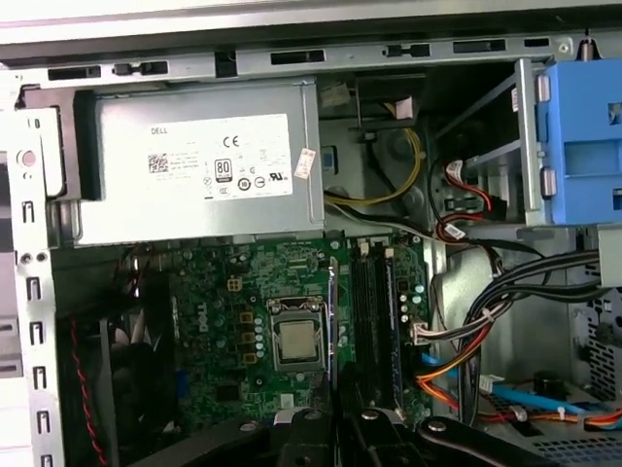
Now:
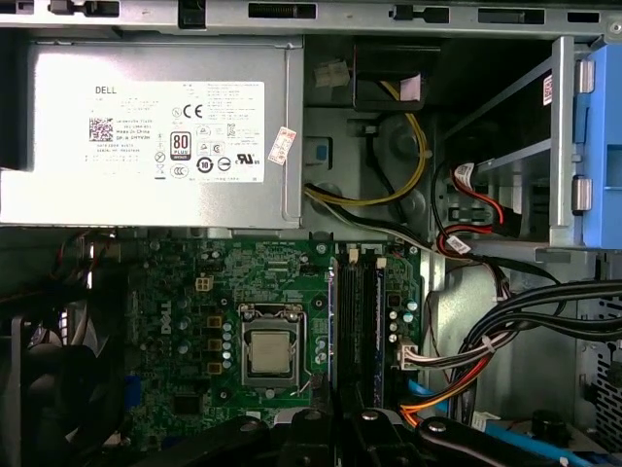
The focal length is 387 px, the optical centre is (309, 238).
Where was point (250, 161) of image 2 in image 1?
[280, 178]
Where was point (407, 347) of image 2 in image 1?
[418, 325]
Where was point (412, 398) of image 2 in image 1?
[426, 368]
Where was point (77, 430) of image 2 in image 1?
[143, 416]
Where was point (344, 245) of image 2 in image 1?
[355, 240]
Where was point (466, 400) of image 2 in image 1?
[472, 365]
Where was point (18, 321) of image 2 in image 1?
[105, 322]
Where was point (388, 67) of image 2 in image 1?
[384, 93]
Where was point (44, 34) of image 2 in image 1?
[107, 91]
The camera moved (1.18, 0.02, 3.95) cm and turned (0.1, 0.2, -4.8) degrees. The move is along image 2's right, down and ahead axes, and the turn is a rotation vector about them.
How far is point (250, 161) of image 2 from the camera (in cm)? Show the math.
Same point in image 1: (280, 178)
Lens distortion: small
Without the rotation = (280, 178) rotated by (-0.1, -0.2, 4.8) degrees = (284, 176)
Shift in x = 284 - 250 = 34 px
Pixels from centre = 284 - 309 = -25 px
Depth = (focal length × move right - pixels from centre × move ahead) / shift = (387 × 1.18 - (-25) × 3.95) / 34 = (456.66 - (-98.75)) / 34 = 555.41 / 34 = 16.3 cm
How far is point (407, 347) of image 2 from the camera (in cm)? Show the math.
Same point in image 1: (418, 325)
Lens distortion: small
Without the rotation = (418, 325) rotated by (-0.1, -0.2, 4.8) degrees = (409, 334)
Shift in y = 334 - 347 = -13 px
Pixels from centre = 334 - 238 = 96 px
Depth = (focal length × move down - pixels from centre × move ahead) / shift = (387 × 0.02 - 96 × 3.95) / (-13) = (7.74 - 379.2) / (-13) = -371.46 / (-13) = 28.6 cm
